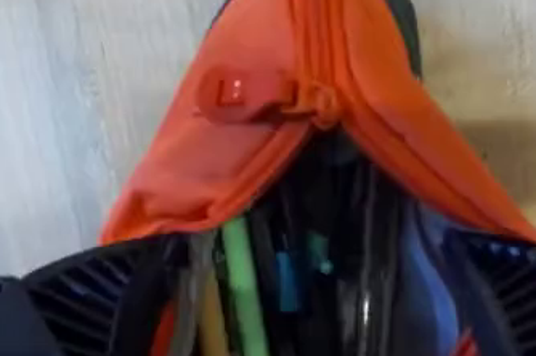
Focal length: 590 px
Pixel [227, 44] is 2 in above the table.
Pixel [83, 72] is 0 in above the table.
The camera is 10 in above the table.
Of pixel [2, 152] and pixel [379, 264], pixel [379, 264] is higher.
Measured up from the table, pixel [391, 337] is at 1 in.
